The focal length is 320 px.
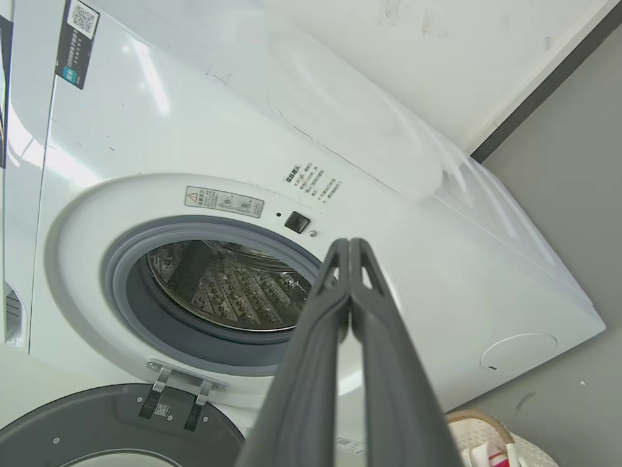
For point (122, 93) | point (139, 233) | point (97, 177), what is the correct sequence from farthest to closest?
point (139, 233) > point (97, 177) > point (122, 93)

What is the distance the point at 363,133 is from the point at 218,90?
0.584 feet

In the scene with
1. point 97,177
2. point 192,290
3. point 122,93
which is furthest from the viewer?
point 192,290

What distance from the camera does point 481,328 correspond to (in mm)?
413

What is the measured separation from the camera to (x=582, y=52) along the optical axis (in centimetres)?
65.9

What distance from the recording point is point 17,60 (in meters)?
0.267

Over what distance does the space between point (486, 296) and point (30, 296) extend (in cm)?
61.5

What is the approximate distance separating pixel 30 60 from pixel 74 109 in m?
0.046

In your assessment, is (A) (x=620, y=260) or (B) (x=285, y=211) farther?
(A) (x=620, y=260)

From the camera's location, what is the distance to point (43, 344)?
543 mm

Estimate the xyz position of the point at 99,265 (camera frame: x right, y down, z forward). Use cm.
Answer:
(-27.1, 4.1, 43.3)

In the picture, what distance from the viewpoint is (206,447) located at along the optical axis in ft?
1.780

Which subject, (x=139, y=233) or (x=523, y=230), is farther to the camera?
(x=523, y=230)

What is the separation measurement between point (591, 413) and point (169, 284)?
2.341ft

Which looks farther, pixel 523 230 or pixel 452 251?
pixel 523 230

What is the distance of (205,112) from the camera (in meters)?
0.272

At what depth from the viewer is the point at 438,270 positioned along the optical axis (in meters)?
0.355

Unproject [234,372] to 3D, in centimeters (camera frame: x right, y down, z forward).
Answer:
(-13.3, 24.4, 57.3)

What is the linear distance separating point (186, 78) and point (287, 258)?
211mm

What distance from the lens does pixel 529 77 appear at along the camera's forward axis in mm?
714

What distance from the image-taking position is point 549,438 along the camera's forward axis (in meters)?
0.423

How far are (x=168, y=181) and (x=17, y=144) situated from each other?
0.457 ft

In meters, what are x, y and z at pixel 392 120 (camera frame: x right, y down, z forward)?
(0.137, -0.191, 0.524)
